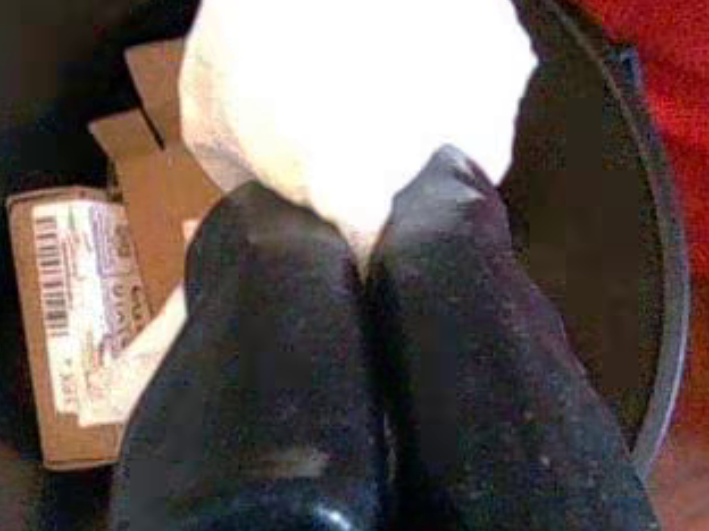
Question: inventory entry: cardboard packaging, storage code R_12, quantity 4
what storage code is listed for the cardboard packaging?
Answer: the storage code is R_12.

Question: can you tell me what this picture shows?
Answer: two dark gripper fingers reach toward a bright white rounded thing, with cardboard packaging beside it and a dark curved rim around them.

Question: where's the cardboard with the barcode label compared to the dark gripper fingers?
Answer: it's to the left of the gripper fingers, partly behind them.

Question: Camera-to-crumpled white paper ball at column 355, row 44 range? Use mm.
Answer: 82 mm

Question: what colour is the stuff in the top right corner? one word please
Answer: red

